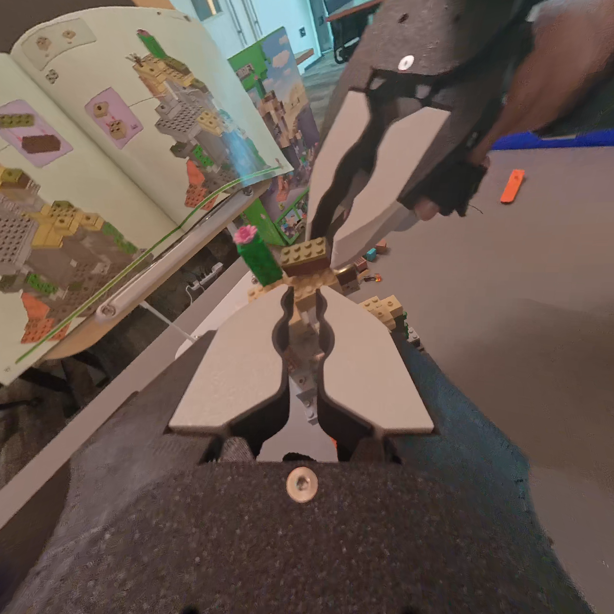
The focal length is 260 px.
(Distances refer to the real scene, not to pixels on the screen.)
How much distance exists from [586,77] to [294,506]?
22.8 cm

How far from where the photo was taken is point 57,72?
0.209 m

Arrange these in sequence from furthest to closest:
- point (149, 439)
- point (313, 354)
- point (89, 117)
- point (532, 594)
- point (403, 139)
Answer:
1. point (89, 117)
2. point (313, 354)
3. point (403, 139)
4. point (149, 439)
5. point (532, 594)

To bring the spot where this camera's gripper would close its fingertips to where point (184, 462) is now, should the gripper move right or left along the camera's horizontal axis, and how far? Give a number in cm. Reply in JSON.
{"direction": "left", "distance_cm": 2.5}

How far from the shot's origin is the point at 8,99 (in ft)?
0.656

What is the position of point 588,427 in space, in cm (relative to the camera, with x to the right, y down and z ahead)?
(23.0, 9.8, 21.0)

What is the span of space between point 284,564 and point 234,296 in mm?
443

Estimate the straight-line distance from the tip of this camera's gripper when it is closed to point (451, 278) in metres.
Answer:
0.275

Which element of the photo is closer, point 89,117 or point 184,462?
point 184,462

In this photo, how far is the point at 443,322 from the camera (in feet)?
1.002

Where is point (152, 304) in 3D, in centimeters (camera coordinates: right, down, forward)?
(-109.8, -1.5, 183.4)

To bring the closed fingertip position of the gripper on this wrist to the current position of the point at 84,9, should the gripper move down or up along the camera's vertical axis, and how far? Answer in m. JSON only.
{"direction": "up", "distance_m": 0.251}

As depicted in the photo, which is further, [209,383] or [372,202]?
[372,202]

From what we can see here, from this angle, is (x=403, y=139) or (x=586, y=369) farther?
(x=586, y=369)

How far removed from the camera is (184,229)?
27.6 cm

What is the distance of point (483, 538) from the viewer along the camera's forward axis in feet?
0.141

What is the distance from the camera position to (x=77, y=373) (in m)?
1.655

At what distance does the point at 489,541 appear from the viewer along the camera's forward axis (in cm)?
4.3

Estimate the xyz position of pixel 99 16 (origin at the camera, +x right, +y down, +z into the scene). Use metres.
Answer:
(-0.176, -0.246, 0.219)

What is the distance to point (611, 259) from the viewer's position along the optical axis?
0.285 metres

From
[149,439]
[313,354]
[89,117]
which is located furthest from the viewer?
[89,117]

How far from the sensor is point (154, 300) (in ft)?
6.102

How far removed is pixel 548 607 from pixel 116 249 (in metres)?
0.309

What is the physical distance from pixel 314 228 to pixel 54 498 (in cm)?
48.2

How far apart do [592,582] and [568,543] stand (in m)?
0.019

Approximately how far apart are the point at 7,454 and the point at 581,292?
2426 millimetres

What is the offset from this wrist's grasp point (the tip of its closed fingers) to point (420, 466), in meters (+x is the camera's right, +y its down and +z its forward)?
(0.026, 0.044, -0.088)
